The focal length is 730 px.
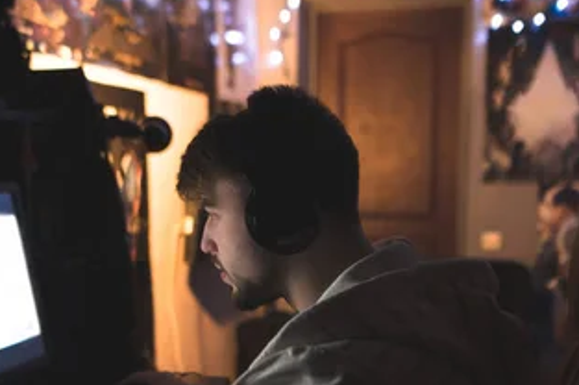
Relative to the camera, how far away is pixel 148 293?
2.23m

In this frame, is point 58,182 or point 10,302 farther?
point 58,182

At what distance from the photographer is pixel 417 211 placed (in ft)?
12.3

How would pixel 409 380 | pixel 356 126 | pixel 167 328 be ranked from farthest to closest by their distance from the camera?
pixel 356 126
pixel 167 328
pixel 409 380

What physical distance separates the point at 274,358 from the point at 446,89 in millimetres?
3130

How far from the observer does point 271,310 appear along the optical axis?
3.19m

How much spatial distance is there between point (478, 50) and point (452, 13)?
0.84 ft

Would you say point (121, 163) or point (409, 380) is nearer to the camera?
point (409, 380)

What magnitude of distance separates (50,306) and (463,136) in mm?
2618

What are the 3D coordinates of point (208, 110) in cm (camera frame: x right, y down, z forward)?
(-34, -34, 311)

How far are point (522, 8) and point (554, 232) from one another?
3.42ft

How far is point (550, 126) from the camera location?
351 centimetres

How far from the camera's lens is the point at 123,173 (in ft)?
7.23

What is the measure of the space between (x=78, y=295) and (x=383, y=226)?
2474 mm

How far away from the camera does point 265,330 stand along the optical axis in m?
2.93

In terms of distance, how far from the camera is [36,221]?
1498 mm

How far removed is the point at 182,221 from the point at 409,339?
2053 mm

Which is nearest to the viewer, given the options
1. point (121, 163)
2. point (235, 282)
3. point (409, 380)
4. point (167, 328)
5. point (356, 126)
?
point (409, 380)

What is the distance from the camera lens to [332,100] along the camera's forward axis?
12.6ft

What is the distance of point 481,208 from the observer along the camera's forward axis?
3578mm

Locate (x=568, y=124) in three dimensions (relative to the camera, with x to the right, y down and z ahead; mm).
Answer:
(1280, -303, 3497)

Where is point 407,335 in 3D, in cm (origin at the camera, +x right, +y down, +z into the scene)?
(12, 14, 74)

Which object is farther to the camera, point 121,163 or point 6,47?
point 121,163
